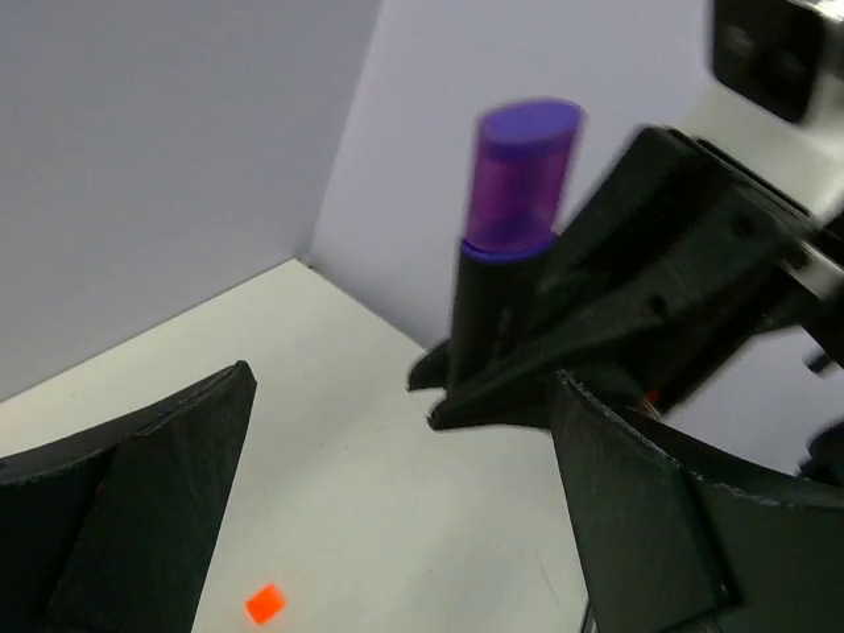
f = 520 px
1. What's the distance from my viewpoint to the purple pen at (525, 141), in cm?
10.7 cm
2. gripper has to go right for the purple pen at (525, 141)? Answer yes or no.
Yes
